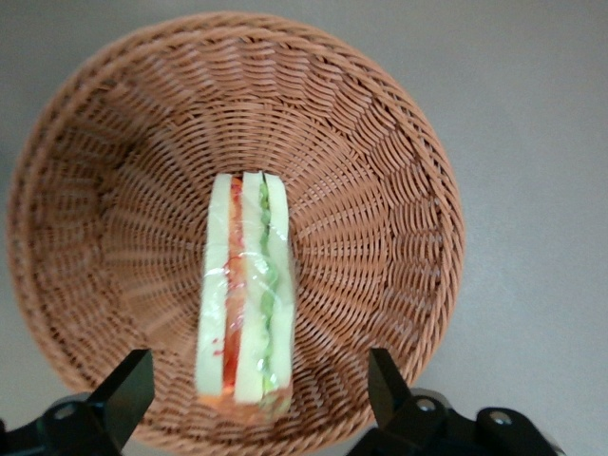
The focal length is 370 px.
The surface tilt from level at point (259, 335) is 43°.
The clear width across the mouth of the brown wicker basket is 27.2 cm.
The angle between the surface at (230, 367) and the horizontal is 26°.
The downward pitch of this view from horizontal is 82°.
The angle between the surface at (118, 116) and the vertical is 29°.
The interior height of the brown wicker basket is 4.2 cm.
